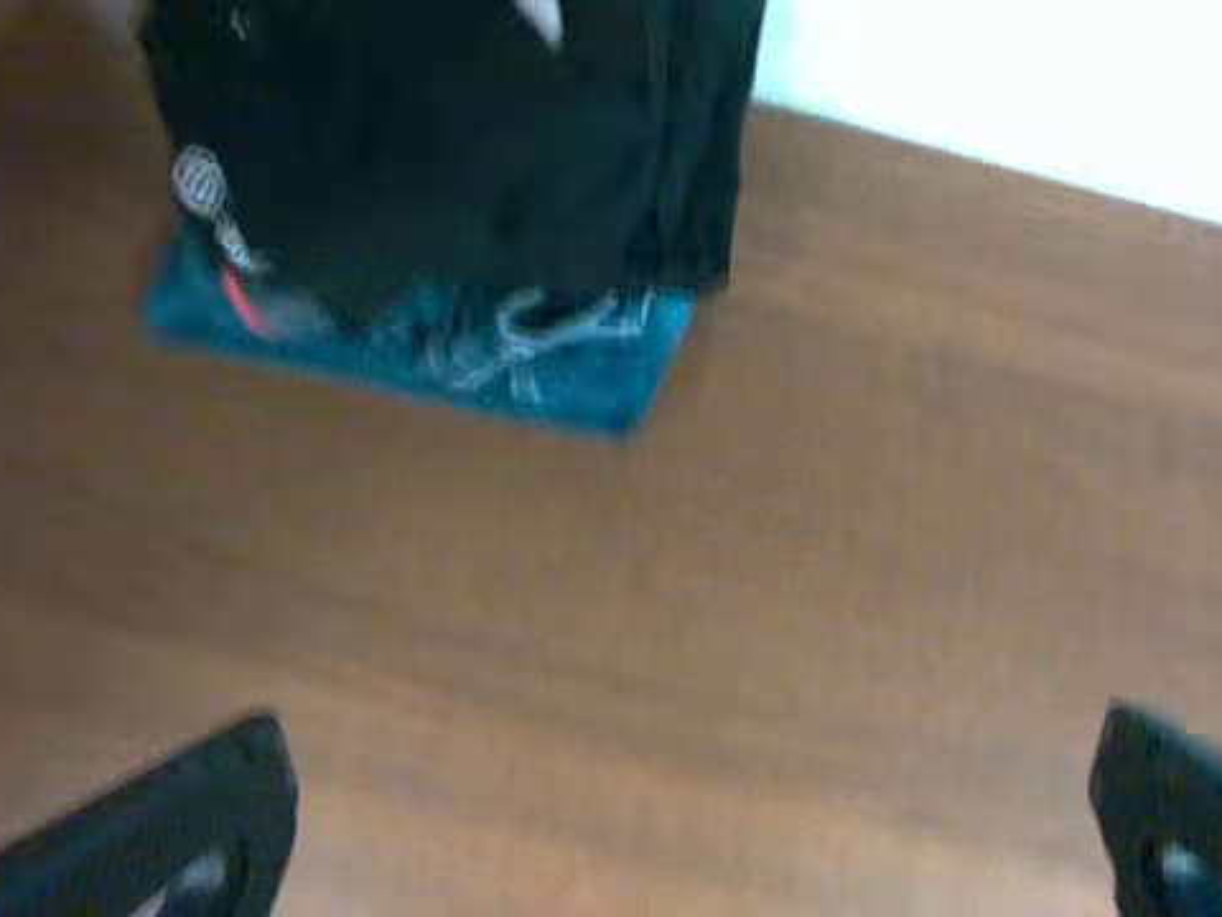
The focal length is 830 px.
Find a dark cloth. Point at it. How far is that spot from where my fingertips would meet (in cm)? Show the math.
Where the fingertips would meet: at (691, 753), depth ≈ 9.5 cm
Dark cloth: at (439, 151), depth ≈ 35.2 cm
Forward = object depth − fingertip depth = 35.2 − 9.5 = 25.7 cm
Right of the fingertips ≈ -11.0 cm
Down from the fingertips ≈ -16.6 cm
Distance = √(forward² + right² + down²) = √(25.7² + (-11.0)² + (-16.6)²) = 32.5 cm
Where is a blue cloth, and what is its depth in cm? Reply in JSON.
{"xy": [581, 390], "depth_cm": 44.8}
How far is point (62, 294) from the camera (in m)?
0.466
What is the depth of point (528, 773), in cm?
41.3
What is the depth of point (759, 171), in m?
0.533
